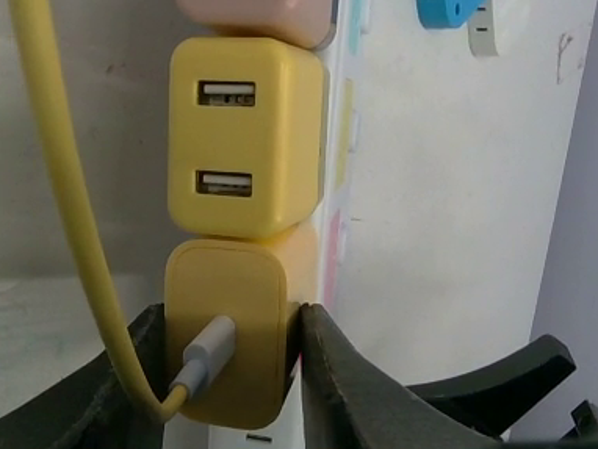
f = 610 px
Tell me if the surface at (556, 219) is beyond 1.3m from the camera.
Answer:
no
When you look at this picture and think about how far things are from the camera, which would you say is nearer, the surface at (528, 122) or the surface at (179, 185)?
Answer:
the surface at (179, 185)
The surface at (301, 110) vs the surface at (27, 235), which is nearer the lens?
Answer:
the surface at (301, 110)
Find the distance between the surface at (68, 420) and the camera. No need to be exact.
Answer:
0.08m
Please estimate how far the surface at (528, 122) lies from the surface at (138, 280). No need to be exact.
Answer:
0.40m
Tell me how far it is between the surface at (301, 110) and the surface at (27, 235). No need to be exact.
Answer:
0.09m
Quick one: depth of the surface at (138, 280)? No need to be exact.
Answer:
0.19m
